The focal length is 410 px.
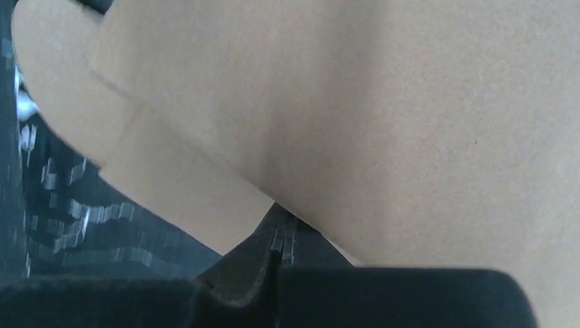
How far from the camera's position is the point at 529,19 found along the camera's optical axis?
0.102m

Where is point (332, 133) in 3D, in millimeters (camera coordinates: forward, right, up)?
(109, 11, 8)

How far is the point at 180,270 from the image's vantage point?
18.7 cm

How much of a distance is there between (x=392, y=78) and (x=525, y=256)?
6.9cm

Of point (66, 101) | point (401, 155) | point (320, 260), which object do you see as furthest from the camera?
point (66, 101)

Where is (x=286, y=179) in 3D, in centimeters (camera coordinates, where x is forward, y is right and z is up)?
(11.2, -0.1, -0.4)

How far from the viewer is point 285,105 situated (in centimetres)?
10.6

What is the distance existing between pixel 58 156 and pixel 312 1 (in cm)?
13.3

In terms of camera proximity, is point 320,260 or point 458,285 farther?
point 320,260

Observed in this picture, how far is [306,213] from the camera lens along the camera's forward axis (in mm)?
114

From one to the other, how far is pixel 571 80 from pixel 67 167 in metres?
0.186

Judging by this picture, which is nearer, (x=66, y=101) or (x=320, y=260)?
(x=320, y=260)

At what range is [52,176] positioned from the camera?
17.9cm

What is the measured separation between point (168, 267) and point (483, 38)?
0.156m

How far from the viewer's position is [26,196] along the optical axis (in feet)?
0.600

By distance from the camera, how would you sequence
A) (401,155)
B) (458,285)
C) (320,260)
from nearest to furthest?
(458,285), (320,260), (401,155)

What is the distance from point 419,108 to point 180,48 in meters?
0.063

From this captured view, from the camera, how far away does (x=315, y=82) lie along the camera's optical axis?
0.105 meters

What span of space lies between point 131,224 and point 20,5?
0.096 meters

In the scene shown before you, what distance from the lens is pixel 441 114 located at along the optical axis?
0.108 metres

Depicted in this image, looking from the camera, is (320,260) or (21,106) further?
(21,106)

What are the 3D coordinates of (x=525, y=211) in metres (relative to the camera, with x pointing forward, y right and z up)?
(0.116, 0.070, -0.014)

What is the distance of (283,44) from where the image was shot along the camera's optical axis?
0.102 metres
